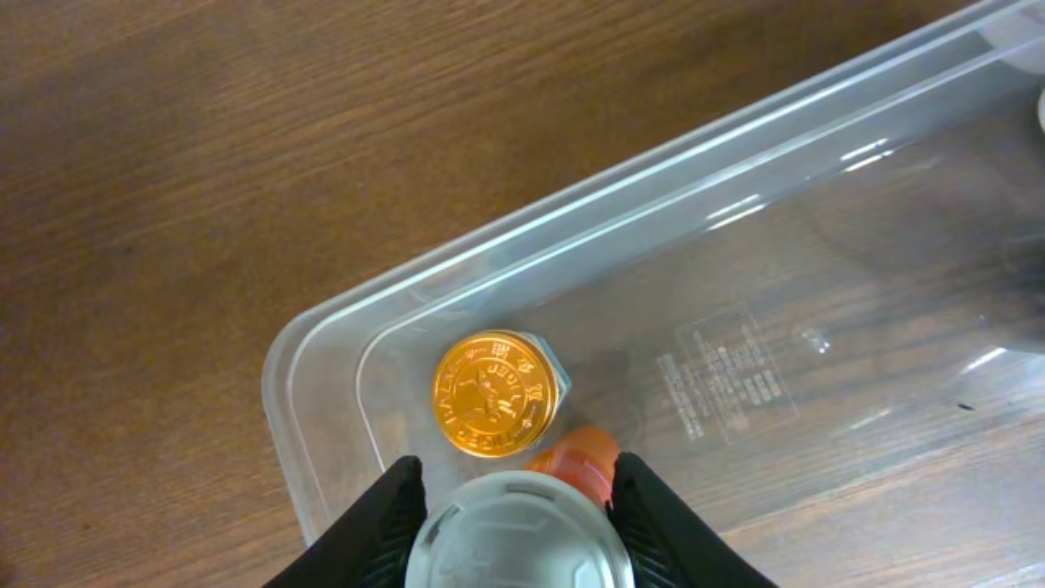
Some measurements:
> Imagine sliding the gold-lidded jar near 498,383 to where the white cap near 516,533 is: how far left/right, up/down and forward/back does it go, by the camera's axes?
0.007 m to the right, then 0.009 m down, then 0.084 m back.
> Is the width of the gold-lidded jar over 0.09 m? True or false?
False.
